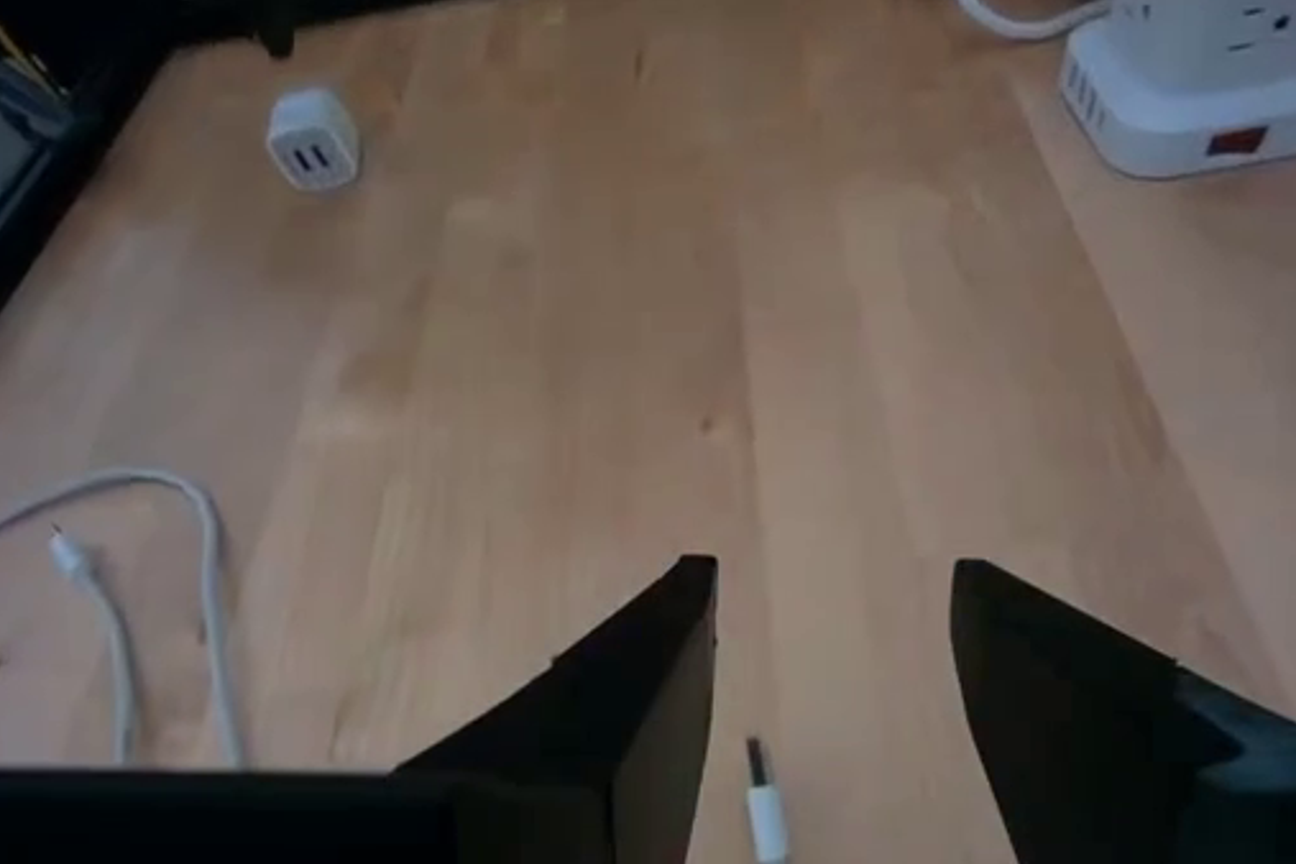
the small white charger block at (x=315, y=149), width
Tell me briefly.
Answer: I'd estimate 4.0 cm.
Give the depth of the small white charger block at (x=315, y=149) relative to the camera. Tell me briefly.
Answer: The camera is 38.1 cm from the small white charger block at (x=315, y=149).
